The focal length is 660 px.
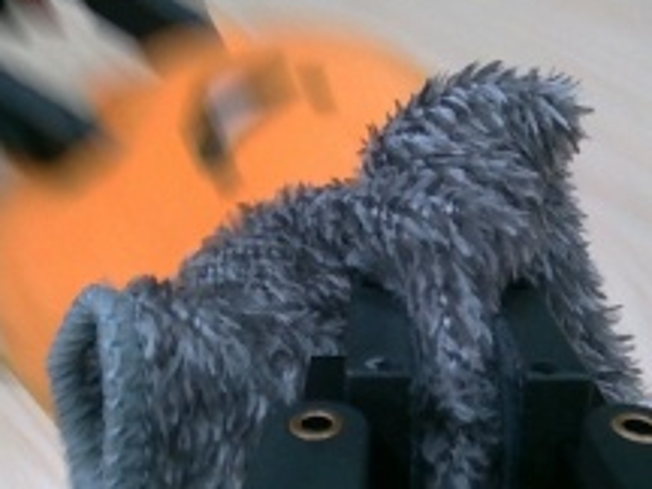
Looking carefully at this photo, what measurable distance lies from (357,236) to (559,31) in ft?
0.843

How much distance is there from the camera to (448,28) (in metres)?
0.316

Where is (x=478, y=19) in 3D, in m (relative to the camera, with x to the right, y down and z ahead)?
(0.075, -0.110, 0.320)

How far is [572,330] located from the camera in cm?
9.4

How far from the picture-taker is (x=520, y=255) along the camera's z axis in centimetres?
9.0

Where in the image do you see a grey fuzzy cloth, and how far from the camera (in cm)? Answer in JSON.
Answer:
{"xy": [399, 273], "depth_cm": 9.0}

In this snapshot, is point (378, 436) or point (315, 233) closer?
point (378, 436)

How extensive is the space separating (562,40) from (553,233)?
23.8cm

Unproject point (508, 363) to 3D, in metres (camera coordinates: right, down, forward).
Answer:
(0.022, 0.014, 0.076)

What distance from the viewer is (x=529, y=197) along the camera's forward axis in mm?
90

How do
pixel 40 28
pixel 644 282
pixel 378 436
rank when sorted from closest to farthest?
pixel 378 436, pixel 644 282, pixel 40 28

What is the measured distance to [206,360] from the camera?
0.308ft

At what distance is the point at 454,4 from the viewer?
333mm

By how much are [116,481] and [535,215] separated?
6.9 cm

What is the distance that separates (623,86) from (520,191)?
215mm

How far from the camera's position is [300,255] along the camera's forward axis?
97 millimetres

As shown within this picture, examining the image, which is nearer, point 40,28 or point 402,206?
point 402,206

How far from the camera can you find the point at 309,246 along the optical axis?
0.098 m
